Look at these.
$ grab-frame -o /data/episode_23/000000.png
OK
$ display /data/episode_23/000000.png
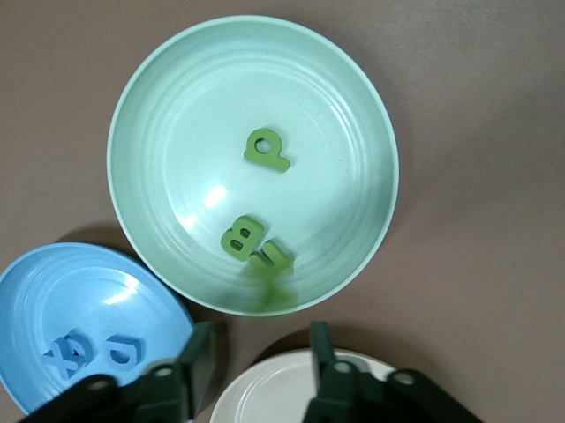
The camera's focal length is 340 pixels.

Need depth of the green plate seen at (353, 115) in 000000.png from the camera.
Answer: Approx. 0.220 metres
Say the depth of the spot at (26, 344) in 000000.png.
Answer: Approx. 0.311 metres
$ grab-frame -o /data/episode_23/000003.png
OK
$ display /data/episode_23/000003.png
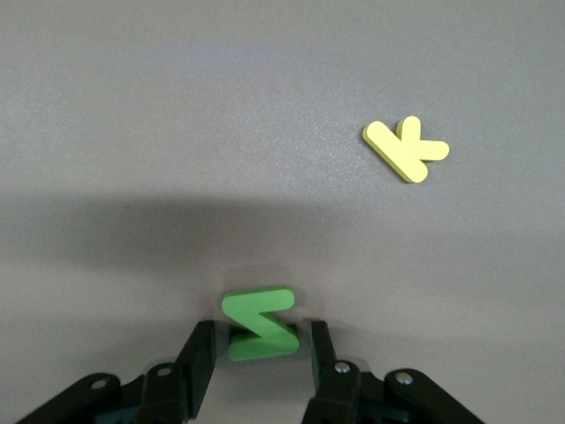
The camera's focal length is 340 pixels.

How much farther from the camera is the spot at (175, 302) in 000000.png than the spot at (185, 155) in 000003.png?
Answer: 0.111 metres
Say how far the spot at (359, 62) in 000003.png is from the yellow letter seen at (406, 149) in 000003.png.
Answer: Approx. 0.043 metres
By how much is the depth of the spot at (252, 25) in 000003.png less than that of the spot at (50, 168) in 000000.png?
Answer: 0.136 metres
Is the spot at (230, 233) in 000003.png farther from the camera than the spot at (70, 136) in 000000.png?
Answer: Nope
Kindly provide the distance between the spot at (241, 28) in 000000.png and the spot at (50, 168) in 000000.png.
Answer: Approx. 0.197 metres
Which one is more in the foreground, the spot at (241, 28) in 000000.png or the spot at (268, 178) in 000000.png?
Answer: The spot at (241, 28) in 000000.png
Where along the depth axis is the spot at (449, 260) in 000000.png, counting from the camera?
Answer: Approx. 0.244 metres
